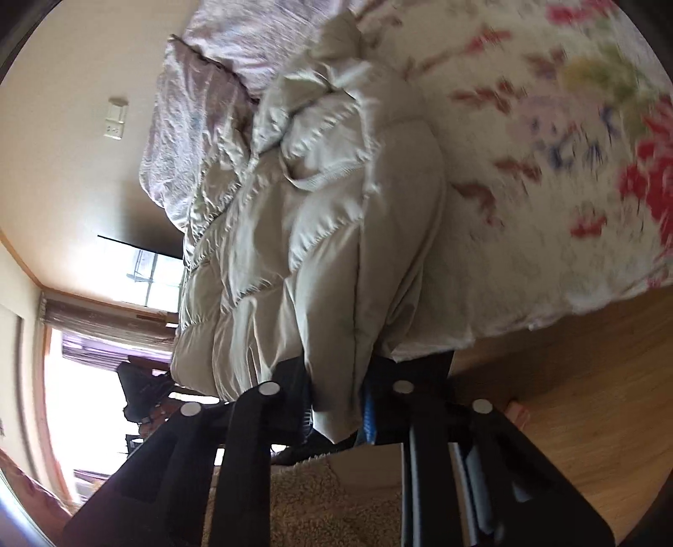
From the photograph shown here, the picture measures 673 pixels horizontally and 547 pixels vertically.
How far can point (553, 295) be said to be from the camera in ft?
0.24

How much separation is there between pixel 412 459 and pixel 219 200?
0.38 m

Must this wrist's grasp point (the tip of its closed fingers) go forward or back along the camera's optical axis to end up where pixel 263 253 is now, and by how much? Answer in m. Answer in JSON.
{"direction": "forward", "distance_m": 0.067}

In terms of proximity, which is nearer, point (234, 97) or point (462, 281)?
point (462, 281)

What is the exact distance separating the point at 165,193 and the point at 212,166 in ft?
1.84

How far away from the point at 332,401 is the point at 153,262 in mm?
3799

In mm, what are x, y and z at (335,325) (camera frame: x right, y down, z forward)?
(0, 19, 92)

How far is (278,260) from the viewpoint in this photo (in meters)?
0.19

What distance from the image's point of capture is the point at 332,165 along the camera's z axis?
151mm

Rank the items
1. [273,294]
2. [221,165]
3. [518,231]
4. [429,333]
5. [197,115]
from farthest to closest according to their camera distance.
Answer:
[197,115] > [221,165] > [273,294] > [429,333] > [518,231]

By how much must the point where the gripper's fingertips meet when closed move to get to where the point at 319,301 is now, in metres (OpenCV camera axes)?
(-0.007, -0.027, -0.035)

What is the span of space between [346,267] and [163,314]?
11.139ft

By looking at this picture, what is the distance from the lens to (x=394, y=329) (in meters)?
0.10

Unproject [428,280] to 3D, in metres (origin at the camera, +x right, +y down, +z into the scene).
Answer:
(0.044, 0.003, 0.117)

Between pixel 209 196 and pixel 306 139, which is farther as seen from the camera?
pixel 209 196

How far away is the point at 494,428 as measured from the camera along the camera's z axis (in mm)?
54

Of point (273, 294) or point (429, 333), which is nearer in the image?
point (429, 333)

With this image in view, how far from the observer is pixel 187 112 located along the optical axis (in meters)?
0.47

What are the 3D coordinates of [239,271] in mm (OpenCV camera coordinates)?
(-86, -3, 223)

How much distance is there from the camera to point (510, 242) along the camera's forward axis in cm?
9.0

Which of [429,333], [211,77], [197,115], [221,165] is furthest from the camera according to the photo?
[197,115]

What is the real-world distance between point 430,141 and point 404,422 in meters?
0.12

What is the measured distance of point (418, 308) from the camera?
0.12 m

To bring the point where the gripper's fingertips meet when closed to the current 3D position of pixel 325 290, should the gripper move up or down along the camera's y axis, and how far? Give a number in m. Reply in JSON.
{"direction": "up", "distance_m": 0.030}

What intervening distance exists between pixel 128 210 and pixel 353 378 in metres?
1.41

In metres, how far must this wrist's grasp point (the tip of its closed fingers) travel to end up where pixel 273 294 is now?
0.07

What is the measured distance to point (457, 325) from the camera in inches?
4.10
